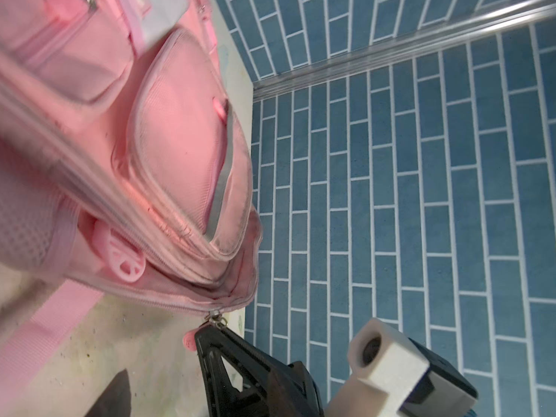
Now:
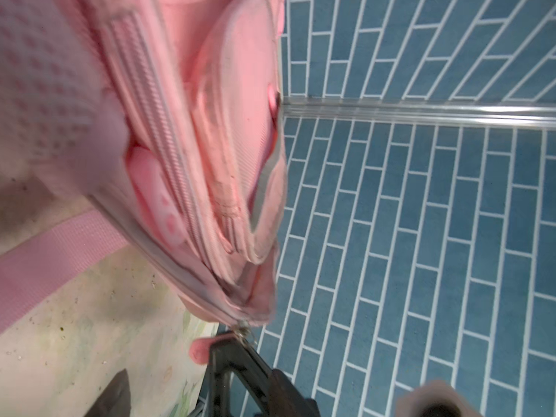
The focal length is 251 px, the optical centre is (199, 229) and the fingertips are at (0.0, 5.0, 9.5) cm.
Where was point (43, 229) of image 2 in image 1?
[53, 289]
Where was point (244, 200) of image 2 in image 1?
[196, 219]
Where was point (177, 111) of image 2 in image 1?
[109, 195]
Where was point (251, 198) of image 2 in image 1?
[207, 211]
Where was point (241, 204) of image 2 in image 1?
[189, 226]
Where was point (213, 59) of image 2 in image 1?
[131, 140]
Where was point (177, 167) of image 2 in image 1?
[122, 227]
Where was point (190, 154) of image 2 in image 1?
[130, 214]
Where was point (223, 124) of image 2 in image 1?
[150, 181]
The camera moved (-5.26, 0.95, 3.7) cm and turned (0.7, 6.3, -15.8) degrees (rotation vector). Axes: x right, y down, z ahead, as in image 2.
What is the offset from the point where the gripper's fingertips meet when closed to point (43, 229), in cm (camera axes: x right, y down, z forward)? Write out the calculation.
Same point in image 1: (53, 289)
Lens distortion: small
Without the rotation = (53, 289) rotated by (-0.7, -6.3, 15.8) degrees = (1, 248)
Parallax in x = 1 - 43 = -42 px
Pixels from centre = 1 - 199 = -198 px
Depth = (focal length * move right - pixels from centre * move ahead) / parallax = (251 * (-5.26) - (-198) * 3.7) / (-42) = (-1320.26 - (-732.6)) / (-42) = -587.66 / (-42) = 14.0 cm
Right of the camera = (x - centre x) * depth / focal length = (43 - 199) * 14.0 / 251 = -8.7 cm
Down from the camera = (y - centre y) * depth / focal length = (229 - 229) * 14.0 / 251 = 0.0 cm
Offset = (right, down, depth) - fingertips = (-8.7, 0.0, 14.0) - (0.0, 5.0, 9.5) = (-8.7, -5.0, 4.5) cm
Between the fingers? no
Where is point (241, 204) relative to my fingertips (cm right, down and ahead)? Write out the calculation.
Same point in image 1: (189, 226)
Lens distortion: small
Without the rotation = (189, 226) rotated by (-0.7, -6.3, 15.8) degrees = (162, 223)
Parallax in x = 162 - 241 = -79 px
Pixels from centre = 162 - 199 = -37 px
Depth = (focal length * move right - pixels from centre * move ahead) / parallax = (251 * (-5.26) - (-37) * 3.7) / (-79) = (-1320.26 - (-136.9)) / (-79) = -1183.36 / (-79) = 15.0 cm
Right of the camera = (x - centre x) * depth / focal length = (241 - 199) * 15.0 / 251 = 2.5 cm
Down from the camera = (y - centre y) * depth / focal length = (204 - 229) * 15.0 / 251 = -1.5 cm
Offset = (right, down, depth) - fingertips = (2.5, -1.5, 15.0) - (0.0, 5.0, 9.5) = (2.5, -6.5, 5.5) cm
Between the fingers? no
